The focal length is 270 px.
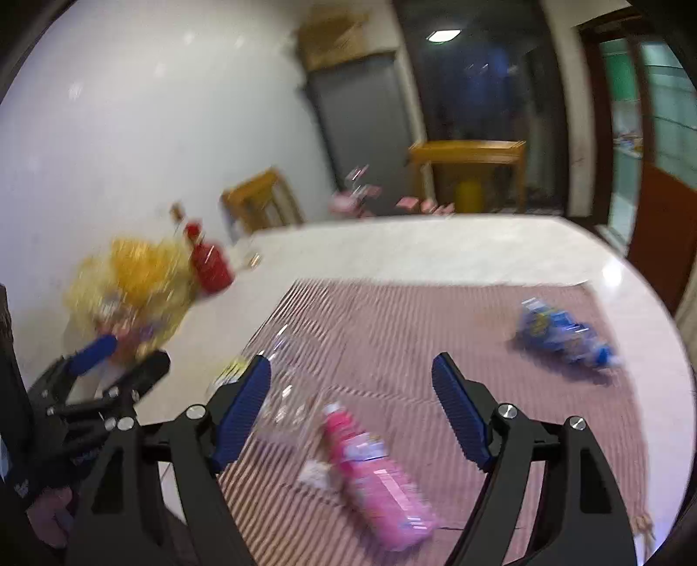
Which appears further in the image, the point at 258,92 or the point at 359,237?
the point at 258,92

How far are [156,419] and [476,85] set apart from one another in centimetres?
295.4

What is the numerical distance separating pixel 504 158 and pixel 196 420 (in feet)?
3.150

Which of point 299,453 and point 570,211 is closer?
point 299,453

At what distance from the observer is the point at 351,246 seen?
664 millimetres

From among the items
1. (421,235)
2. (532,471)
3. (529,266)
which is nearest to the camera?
(532,471)

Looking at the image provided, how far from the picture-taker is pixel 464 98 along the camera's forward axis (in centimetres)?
187.2

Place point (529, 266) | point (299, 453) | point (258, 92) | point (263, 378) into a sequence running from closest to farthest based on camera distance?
1. point (263, 378)
2. point (299, 453)
3. point (529, 266)
4. point (258, 92)

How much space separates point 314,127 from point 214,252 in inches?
59.45

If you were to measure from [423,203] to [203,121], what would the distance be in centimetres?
95.8

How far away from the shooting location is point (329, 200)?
75.16 inches

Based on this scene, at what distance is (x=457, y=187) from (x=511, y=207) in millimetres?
205

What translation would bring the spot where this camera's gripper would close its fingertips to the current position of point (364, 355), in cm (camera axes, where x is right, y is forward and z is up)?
(1.6, 23.5, -5.9)

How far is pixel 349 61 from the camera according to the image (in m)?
1.292

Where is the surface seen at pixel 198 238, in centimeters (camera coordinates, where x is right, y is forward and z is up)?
(-39.4, 59.6, 12.6)

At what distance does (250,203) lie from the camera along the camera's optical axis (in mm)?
1079

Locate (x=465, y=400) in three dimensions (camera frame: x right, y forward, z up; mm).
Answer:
(39, 79, -38)

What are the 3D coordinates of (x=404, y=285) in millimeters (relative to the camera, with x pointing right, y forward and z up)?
(95, 478, 4)

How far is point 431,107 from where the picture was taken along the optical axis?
197.4cm

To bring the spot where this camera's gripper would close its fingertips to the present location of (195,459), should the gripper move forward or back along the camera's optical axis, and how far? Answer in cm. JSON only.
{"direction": "back", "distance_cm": 7.7}

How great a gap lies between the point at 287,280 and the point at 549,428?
1.901ft

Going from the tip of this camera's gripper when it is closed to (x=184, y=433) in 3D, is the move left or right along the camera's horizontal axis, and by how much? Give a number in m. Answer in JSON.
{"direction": "left", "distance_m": 0.052}

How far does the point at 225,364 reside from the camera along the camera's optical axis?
0.408m

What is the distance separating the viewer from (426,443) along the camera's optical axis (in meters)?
0.240

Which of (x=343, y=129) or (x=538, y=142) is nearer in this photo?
(x=343, y=129)

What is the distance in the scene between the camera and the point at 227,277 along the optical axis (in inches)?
25.46

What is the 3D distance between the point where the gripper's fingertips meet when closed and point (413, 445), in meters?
0.183
